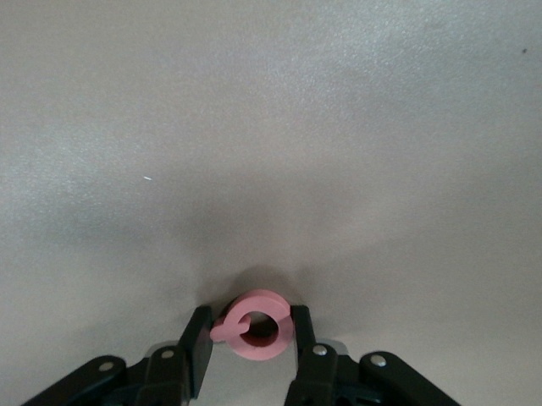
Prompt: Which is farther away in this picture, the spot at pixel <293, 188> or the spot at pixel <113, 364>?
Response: The spot at pixel <293, 188>.

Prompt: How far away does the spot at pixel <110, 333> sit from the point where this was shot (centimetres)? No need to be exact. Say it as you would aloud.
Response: Sixteen centimetres.

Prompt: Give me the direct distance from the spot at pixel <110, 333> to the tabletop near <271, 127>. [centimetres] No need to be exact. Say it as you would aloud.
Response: Twelve centimetres.

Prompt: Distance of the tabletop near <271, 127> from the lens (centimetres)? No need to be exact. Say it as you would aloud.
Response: Fourteen centimetres.

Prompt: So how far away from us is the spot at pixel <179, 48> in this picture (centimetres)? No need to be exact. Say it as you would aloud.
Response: Thirteen centimetres.

